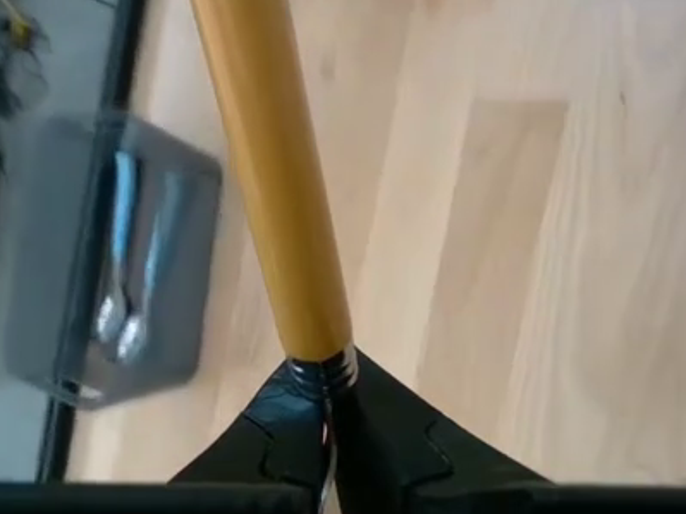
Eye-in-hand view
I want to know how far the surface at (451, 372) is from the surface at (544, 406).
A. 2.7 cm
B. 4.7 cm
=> B
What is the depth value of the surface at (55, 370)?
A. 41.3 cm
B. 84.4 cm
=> A
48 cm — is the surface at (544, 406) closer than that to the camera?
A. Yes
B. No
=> A
